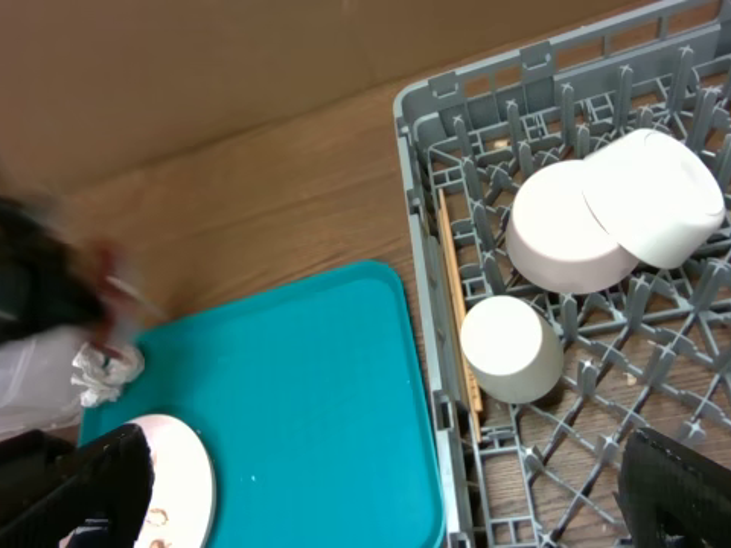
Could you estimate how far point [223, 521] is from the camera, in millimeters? 486 millimeters.
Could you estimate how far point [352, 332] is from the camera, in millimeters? 528 millimeters.
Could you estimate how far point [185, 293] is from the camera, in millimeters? 648 millimeters.
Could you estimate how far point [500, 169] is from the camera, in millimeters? 516 millimeters.
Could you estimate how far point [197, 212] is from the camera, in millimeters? 710 millimeters.
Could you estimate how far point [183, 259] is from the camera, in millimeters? 677 millimeters.
